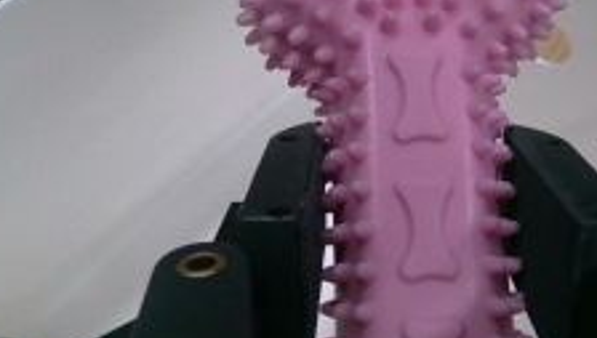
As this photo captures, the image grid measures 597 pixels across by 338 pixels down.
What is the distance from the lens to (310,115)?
1.040ft

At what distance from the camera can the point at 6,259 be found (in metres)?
0.252

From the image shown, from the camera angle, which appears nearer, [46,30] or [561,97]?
[46,30]

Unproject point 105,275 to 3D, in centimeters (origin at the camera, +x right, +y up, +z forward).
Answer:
(-9.2, -5.1, 29.2)

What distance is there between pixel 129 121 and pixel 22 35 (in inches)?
2.71

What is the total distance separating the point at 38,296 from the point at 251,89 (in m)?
0.139

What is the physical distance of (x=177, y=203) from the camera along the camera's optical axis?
302 mm

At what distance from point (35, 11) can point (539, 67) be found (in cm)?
18.9

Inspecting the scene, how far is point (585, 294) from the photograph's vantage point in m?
0.071

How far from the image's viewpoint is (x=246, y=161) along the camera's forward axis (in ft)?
1.013

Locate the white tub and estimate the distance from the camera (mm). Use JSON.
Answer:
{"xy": [62, 139], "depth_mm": 236}

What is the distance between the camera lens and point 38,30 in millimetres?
198

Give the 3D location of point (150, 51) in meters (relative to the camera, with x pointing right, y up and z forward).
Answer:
(-0.059, 0.048, 0.240)

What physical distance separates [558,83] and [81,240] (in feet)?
0.738

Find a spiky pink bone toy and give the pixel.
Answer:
(419, 86)

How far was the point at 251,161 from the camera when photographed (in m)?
0.309

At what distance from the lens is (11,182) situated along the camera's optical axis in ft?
0.756

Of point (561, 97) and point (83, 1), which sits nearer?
point (83, 1)

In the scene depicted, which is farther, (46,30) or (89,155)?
(89,155)
